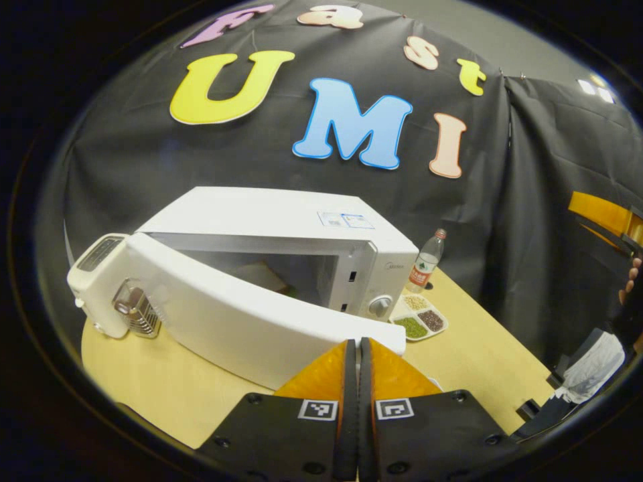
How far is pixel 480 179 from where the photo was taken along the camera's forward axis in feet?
2.382

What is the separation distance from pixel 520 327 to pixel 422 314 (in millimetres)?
724

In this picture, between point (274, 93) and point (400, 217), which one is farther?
point (400, 217)

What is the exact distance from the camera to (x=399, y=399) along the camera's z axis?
0.058 metres

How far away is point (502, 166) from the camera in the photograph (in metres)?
0.676

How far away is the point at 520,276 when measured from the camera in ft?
2.114

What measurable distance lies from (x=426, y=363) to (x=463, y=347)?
0.142m

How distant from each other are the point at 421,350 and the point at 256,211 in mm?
494

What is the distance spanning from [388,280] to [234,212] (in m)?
0.284

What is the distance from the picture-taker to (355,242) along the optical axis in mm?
313

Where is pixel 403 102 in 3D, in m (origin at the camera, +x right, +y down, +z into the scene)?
(0.260, -0.559, 0.561)

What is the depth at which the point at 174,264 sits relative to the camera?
174mm

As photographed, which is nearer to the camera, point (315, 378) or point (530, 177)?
point (315, 378)

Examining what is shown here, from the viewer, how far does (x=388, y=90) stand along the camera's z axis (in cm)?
53.4

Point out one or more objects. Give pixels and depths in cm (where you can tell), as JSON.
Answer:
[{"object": "small glass holder", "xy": [136, 308]}, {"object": "water bottle", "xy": [424, 263]}, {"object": "white toaster", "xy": [92, 268]}, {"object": "white microwave", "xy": [273, 214], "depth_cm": 34.7}, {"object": "wooden table", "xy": [147, 381]}]

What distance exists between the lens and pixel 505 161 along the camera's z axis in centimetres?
66.1

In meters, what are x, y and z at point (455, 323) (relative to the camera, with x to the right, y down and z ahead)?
(0.386, 0.278, 0.497)

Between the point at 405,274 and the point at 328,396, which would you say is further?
the point at 405,274
